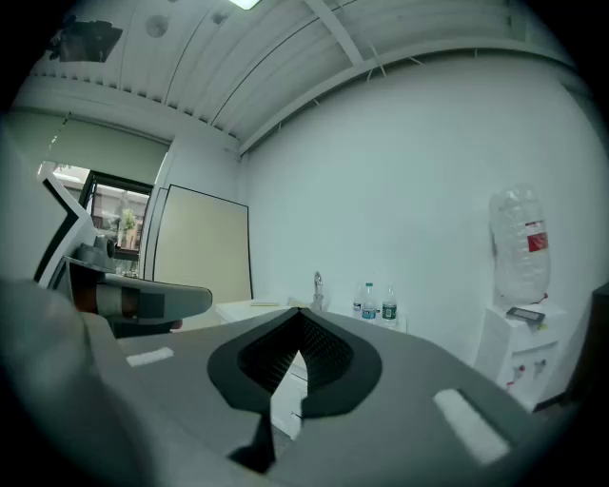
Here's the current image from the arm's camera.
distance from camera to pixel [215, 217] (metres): 1.35
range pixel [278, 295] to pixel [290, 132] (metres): 1.64
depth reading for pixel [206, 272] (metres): 1.16
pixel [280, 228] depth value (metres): 1.24
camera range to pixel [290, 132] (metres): 1.33
